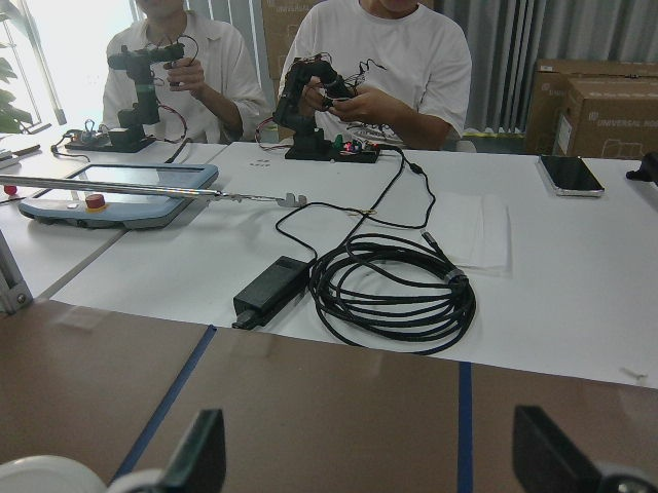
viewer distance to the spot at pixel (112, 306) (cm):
62.5
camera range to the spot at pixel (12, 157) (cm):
107.9
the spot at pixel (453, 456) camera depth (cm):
34.1
